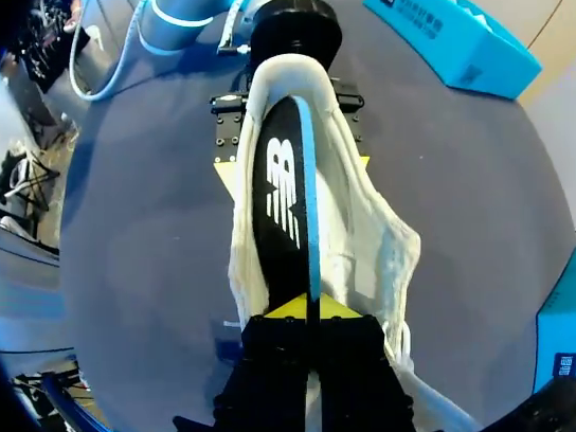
(1) Which is nearest the camera out of the spot at pixel (403,91) and the spot at pixel (199,289)?
Options: the spot at pixel (403,91) | the spot at pixel (199,289)
Solution: the spot at pixel (199,289)
(2) Depth estimate for the spot at pixel (377,86), please.
Options: 1.2 inches | 4.8 inches | 9.7 inches | 2.4 inches
Solution: 9.7 inches
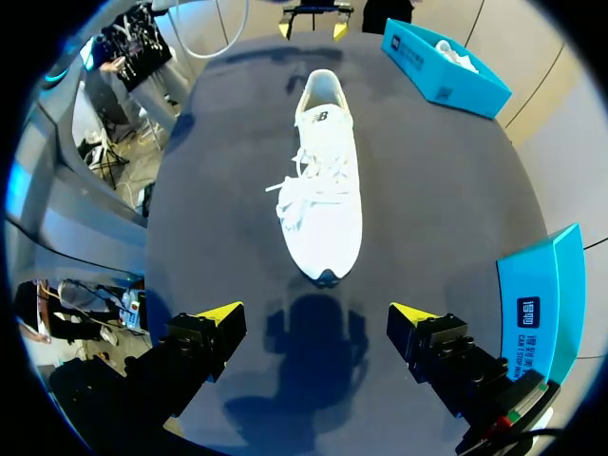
(3) Which is nearest the camera out of the spot at pixel (287,85) and the spot at pixel (467,204)?
Options: the spot at pixel (287,85) | the spot at pixel (467,204)
Solution: the spot at pixel (467,204)
(4) Depth estimate for the spot at pixel (298,264), please.
Options: 12.3 inches | 8.6 inches | 17.8 inches | 25.6 inches
Solution: 8.6 inches
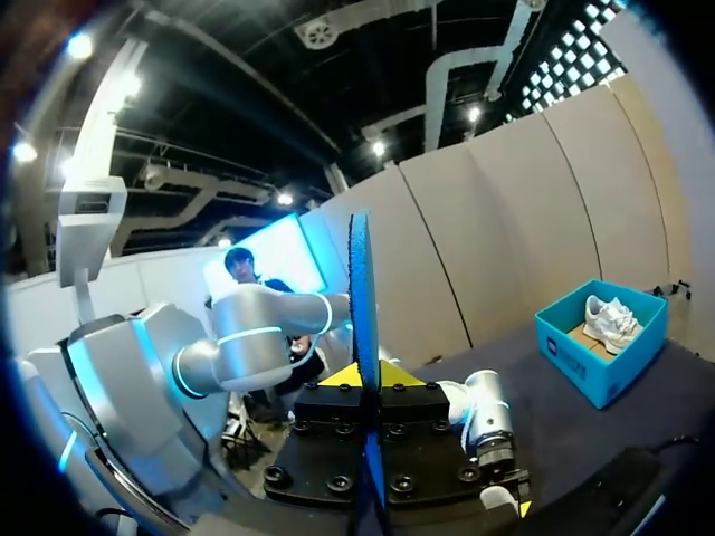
(5) Which is nearest the camera out of the spot at pixel (544,265) and the spot at pixel (482,120)?
Options: the spot at pixel (482,120) | the spot at pixel (544,265)
Solution: the spot at pixel (544,265)
(6) Depth estimate for the spot at pixel (408,218), please.
Options: 72.9 inches | 43.0 inches
Solution: 72.9 inches
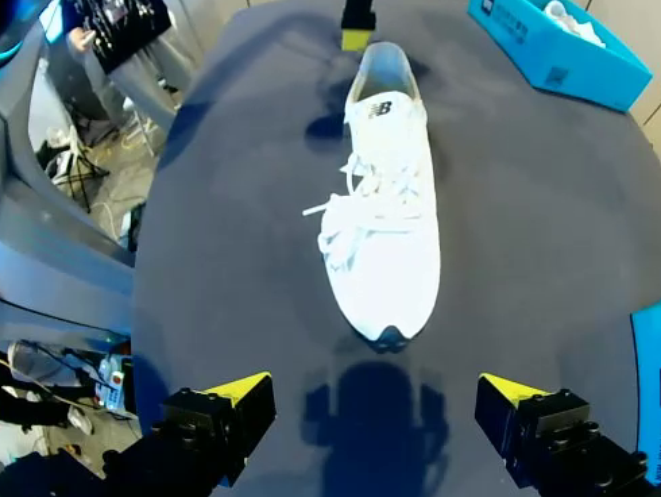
(7) Which is nearest the camera out of the spot at pixel (466,234) and the spot at pixel (509,91)?
Options: the spot at pixel (509,91) | the spot at pixel (466,234)
Solution: the spot at pixel (466,234)
(8) Depth estimate for the spot at pixel (181,297), please.
Options: 11.7 inches | 5.5 inches
Solution: 11.7 inches
